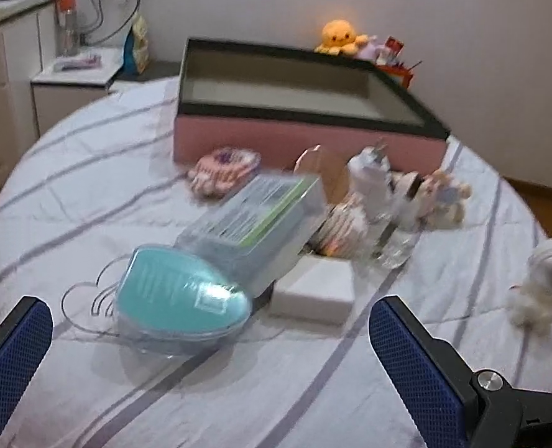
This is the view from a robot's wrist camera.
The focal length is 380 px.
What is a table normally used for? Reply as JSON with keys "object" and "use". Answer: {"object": "table", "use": "holding things on a flat surface"}
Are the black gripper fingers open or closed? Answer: The gripper fingers are open, with a gap between them.
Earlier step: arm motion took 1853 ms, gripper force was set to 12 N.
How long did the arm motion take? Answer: 1853 ms
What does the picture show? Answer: An assortment of small objects is grouped on a pale tabletop in front of a large reddish box with a dark rim, seen from between black gripper fingers.
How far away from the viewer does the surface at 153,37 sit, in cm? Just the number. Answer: 138.7
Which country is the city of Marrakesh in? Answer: Marrakesh is in Morocco.
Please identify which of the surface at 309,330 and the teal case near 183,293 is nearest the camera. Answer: teal case near 183,293
